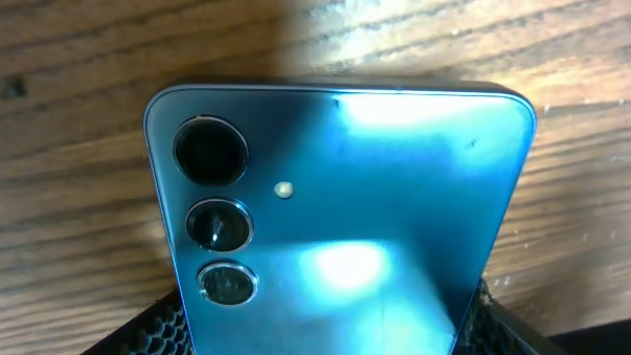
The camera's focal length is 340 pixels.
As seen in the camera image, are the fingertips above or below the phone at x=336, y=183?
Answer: Below
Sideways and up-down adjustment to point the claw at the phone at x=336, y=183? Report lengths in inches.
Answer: Right: 0.2 inches, then up: 1.7 inches
